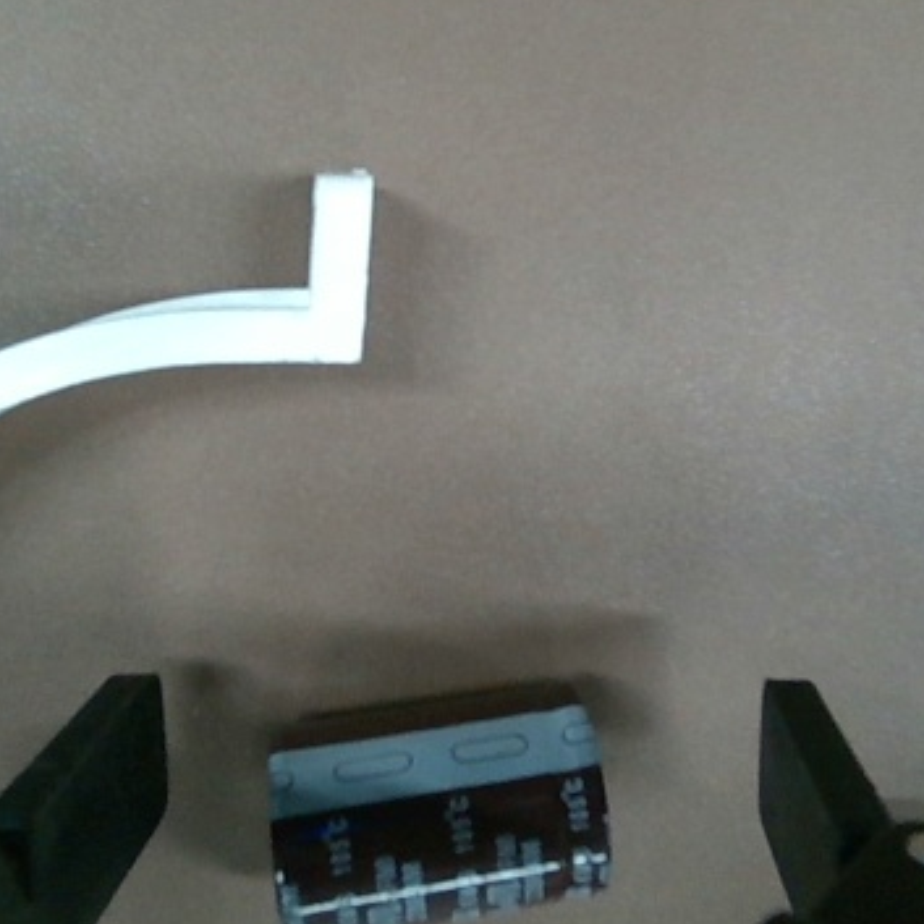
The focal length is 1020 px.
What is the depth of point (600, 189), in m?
0.162
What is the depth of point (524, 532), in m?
0.161
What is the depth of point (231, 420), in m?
0.152
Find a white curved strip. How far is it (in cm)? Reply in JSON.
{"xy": [22, 370], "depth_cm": 12.7}
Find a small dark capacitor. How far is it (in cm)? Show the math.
Position in the image: (438, 820)
Endpoints: (271, 836), (605, 788)
Span in the image = sqrt((605 - 271)^2 + (836 - 788)^2) = 337 px
Physical span ≈ 4.5 cm
Depth = focal length * physical span / span in the image = 1020 * 4.5 / 337 = 13.6 cm
